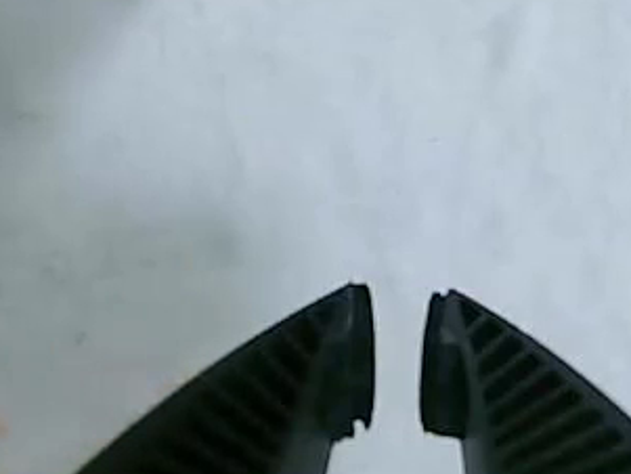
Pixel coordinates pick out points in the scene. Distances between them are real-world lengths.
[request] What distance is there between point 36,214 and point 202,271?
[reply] 3.5 centimetres
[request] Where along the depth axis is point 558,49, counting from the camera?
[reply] 18.4 centimetres
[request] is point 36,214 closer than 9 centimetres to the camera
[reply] Nope
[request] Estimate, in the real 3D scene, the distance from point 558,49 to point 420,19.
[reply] 2.8 centimetres
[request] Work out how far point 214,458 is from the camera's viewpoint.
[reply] 10.0 centimetres
